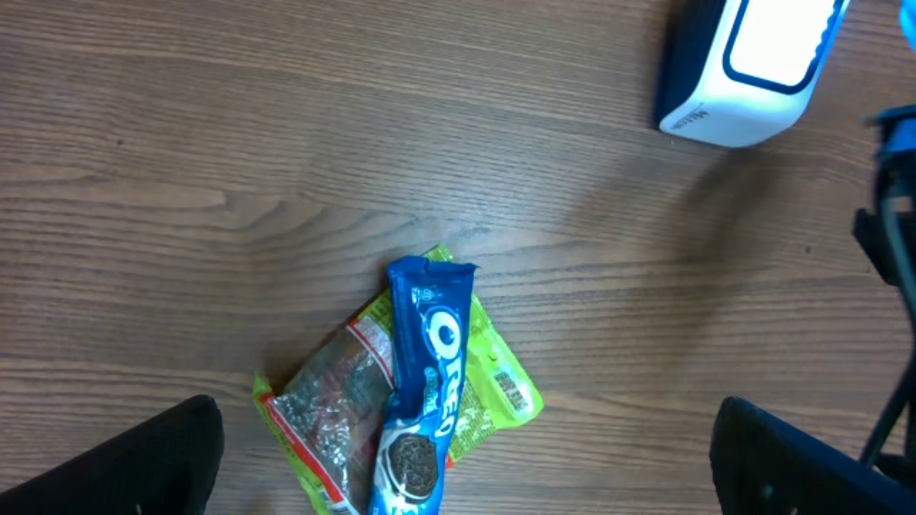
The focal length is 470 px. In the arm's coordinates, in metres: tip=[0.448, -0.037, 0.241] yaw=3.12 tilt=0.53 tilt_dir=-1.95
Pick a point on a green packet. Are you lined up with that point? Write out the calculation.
Green packet: at (322, 417)
Going straight down, the gripper lands at: (394, 323)
Gap right in the image ≈ -0.043 m
Gap up in the image ≈ -0.061 m
Image right, in the arm's axes = (cos(yaw), sin(yaw)) = (cos(3.12), sin(3.12)) = (-1.000, 0.022)
Image up, in the arm's axes = (-sin(yaw), cos(yaw)) = (-0.022, -1.000)
Move = gap right * image right + gap up * image up = -0.043 * (-1.000, 0.022) + (-0.061) * (-0.022, -1.000) = (0.044, 0.060) m
New position = tip + move = (0.448, -0.037) + (0.044, 0.060) = (0.492, 0.023) m
Distance to move = sqrt(0.044^2 + 0.060^2) = 0.074 m
Lined up (within 0.02 m)? 0.074 >= 0.02, so no
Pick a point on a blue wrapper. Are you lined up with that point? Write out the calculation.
Blue wrapper: at (431, 283)
Going straight down, the gripper lands at: (394, 323)
Gap right in the image ≈ 0.022 m
Gap up in the image ≈ 0.024 m
Image right, in the arm's axes = (cos(yaw), sin(yaw)) = (cos(3.12), sin(3.12)) = (-1.000, 0.022)
Image up, in the arm's axes = (-sin(yaw), cos(yaw)) = (-0.022, -1.000)
Move = gap right * image right + gap up * image up = 0.022 * (-1.000, 0.022) + 0.024 * (-0.022, -1.000) = (-0.023, -0.024) m
New position = tip + move = (0.448, -0.037) + (-0.023, -0.024) = (0.425, -0.061) m
Distance to move = sqrt((-0.023)^2 + (-0.024)^2) = 0.033 m
Lined up (within 0.02 m)? 0.033 >= 0.02, so no
